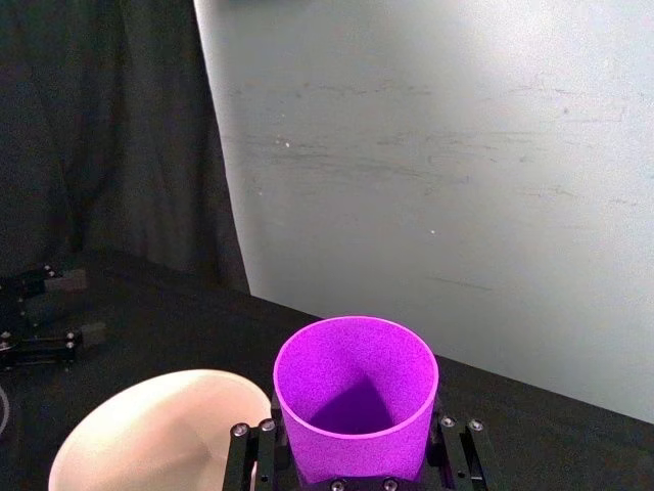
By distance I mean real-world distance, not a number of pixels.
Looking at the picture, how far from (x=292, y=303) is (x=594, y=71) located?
0.731 m

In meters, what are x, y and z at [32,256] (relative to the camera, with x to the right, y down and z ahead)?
(-0.554, 0.019, 0.751)

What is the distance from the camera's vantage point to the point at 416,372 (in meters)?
0.146

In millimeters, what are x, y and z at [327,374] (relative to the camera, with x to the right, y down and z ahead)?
(0, 51, 158)

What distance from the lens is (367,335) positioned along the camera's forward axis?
154 millimetres

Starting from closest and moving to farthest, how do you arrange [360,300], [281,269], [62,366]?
[62,366]
[360,300]
[281,269]

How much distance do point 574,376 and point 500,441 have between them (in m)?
0.429

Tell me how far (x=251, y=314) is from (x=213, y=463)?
24.6 cm

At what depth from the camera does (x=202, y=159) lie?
0.851m

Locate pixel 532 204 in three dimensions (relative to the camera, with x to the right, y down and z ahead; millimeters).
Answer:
(321, -65, 621)

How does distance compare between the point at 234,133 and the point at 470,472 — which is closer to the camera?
the point at 470,472

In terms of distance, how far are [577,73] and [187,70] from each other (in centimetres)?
68.2

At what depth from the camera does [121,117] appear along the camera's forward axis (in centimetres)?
80.5

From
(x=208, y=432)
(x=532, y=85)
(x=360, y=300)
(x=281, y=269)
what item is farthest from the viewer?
(x=281, y=269)

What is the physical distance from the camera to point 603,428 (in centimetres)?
34.8

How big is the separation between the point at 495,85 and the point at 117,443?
0.638 metres

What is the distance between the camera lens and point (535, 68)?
56.5 cm

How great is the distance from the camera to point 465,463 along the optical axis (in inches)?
4.83

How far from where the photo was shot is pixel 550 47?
549 mm

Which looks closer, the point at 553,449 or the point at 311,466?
the point at 311,466

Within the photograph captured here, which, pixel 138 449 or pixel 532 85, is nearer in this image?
pixel 138 449

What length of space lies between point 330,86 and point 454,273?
0.413m

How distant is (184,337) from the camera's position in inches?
19.87
